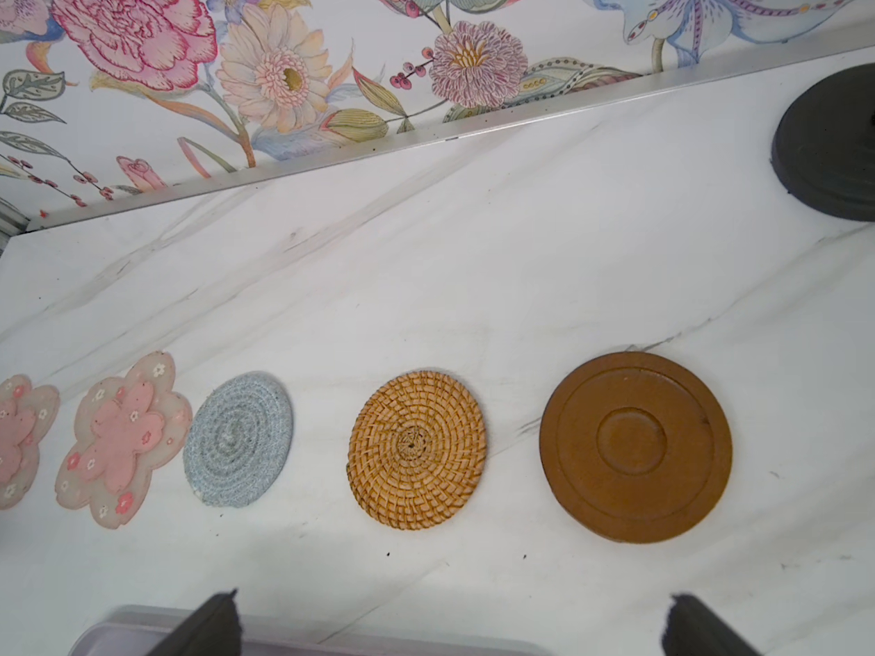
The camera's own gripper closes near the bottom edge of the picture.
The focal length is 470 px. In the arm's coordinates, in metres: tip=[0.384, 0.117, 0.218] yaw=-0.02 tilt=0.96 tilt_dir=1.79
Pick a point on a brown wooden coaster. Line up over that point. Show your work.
Brown wooden coaster: at (636, 436)
Going straight down, the gripper lands at: (567, 621)
Offset right in the picture ≈ 0.052 m
Offset up in the picture ≈ 0.094 m
Picture right, in the arm's axes = (cos(yaw), sin(yaw)) = (cos(-0.02), sin(-0.02)) = (1.000, -0.020)
Picture up, in the arm's axes = (-sin(yaw), cos(yaw)) = (0.020, 1.000)
Move = offset right × picture right + offset up × picture up = 0.052 × (1.000, -0.020) + 0.094 × (0.020, 1.000) = (0.054, 0.093) m
Target = tip + move = (0.384, 0.117) + (0.054, 0.093) = (0.438, 0.210) m
Distance to move = √(0.054² + 0.093²) = 0.108 m
Lined up before moving (within 0.02 m)? 0.108 ≥ 0.02, so no
